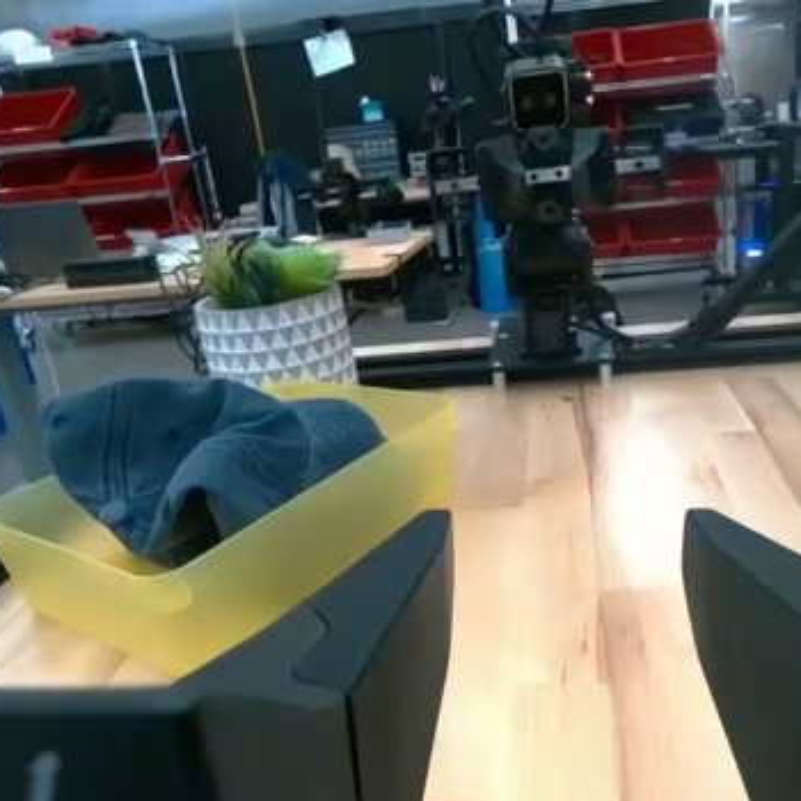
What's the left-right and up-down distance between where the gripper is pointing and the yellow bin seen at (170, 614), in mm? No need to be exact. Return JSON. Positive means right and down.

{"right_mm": -174, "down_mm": 156}

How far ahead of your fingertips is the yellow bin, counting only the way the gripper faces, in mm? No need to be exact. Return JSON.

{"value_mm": 208}

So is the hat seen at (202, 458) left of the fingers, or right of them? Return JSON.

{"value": "left"}

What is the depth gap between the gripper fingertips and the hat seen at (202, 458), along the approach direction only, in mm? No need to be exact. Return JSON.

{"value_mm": 271}

